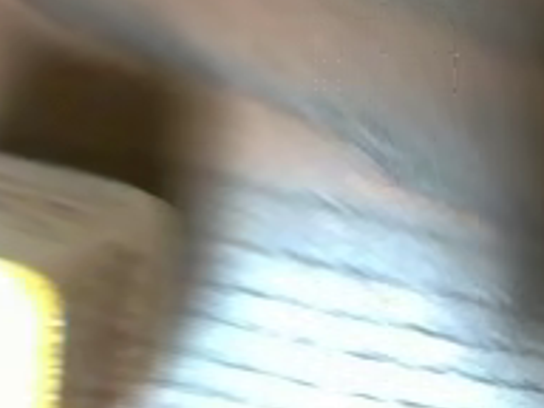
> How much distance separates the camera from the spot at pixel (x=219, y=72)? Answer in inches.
4.7 inches
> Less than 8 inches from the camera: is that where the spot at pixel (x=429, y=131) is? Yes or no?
yes
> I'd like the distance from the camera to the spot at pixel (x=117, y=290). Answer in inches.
4.4 inches
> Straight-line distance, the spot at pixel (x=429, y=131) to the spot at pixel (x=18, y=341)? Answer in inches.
2.0 inches
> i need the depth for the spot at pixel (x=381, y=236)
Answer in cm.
11.7 centimeters
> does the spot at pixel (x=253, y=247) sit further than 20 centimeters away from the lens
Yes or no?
no
